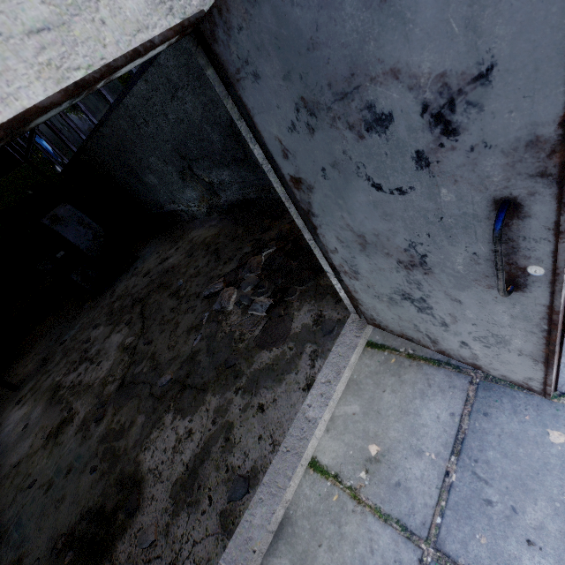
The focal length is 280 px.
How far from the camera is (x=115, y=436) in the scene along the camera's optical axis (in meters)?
3.10

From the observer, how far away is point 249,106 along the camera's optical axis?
133 centimetres

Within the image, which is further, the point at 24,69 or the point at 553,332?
the point at 553,332

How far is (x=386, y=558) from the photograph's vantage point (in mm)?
1486

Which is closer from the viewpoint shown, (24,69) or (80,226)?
(24,69)

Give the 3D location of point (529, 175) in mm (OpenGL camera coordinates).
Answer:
(686, 298, -785)

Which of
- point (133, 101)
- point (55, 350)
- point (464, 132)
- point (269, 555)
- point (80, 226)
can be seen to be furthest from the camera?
point (80, 226)

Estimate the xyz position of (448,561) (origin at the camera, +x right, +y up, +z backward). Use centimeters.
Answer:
(81, -135, -137)

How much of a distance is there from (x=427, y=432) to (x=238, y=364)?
1753 mm

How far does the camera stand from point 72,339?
5844 millimetres

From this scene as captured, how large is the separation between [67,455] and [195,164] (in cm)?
476

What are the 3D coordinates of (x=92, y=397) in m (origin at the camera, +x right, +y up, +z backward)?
(-2.62, -1.59, -3.89)

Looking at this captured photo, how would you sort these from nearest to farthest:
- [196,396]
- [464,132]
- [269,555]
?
[464,132] < [269,555] < [196,396]

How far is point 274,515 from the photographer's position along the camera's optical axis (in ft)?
5.91

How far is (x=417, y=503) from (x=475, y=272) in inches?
52.3

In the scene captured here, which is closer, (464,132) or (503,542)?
(464,132)

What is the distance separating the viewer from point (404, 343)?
2.23 metres

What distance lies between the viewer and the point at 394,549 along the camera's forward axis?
4.90 ft

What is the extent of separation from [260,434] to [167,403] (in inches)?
52.9

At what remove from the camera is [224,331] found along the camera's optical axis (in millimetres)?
3367

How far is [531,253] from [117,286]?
7.46 metres

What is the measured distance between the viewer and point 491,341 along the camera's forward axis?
146 centimetres

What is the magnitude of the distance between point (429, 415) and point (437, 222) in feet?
4.41
